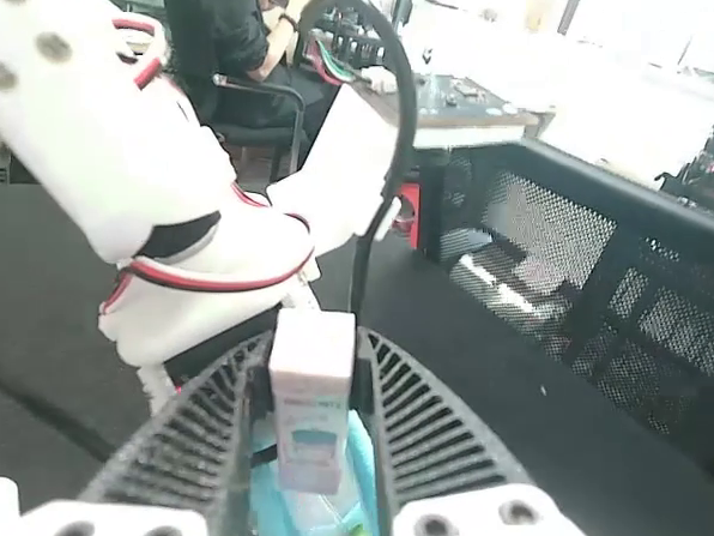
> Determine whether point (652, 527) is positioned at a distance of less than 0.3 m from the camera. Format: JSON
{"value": false}
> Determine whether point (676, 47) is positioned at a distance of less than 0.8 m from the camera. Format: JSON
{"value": false}
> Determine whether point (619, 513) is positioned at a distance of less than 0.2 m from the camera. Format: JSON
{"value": false}
